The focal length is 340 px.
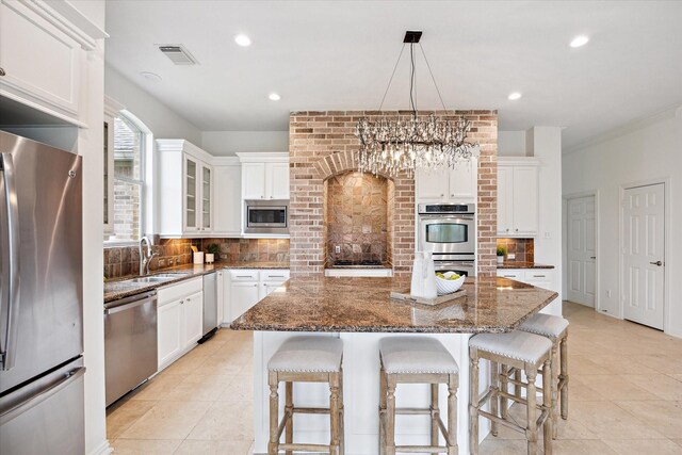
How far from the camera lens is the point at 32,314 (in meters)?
1.50

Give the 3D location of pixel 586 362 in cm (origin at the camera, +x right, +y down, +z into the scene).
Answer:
(250, 138, 349)

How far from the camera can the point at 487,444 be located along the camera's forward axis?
85.8 inches

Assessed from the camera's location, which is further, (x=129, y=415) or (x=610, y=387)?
(x=610, y=387)

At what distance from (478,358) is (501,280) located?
1.29 metres

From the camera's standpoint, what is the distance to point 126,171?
3.90 meters

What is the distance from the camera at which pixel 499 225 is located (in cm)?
490

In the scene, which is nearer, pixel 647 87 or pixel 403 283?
pixel 403 283

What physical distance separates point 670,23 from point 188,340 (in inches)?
197

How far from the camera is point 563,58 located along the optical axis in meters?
3.02

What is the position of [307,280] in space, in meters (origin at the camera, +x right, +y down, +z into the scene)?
(-0.29, 0.46, 2.99)

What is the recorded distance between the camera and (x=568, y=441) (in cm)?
221

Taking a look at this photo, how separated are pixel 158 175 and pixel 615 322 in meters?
6.65

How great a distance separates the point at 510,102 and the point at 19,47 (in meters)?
4.30

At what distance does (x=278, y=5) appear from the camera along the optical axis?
7.60 ft

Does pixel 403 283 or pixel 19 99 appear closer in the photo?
pixel 19 99

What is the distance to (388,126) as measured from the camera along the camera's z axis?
253 cm

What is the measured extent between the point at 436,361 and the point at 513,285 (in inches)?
57.6

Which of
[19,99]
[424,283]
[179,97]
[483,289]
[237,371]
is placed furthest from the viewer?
[179,97]

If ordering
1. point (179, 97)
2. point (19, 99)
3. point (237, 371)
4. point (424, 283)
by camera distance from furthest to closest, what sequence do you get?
point (179, 97), point (237, 371), point (424, 283), point (19, 99)

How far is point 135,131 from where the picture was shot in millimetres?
3936

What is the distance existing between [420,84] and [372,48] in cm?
91

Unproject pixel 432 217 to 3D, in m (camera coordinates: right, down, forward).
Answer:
(1.14, -0.12, 4.27)
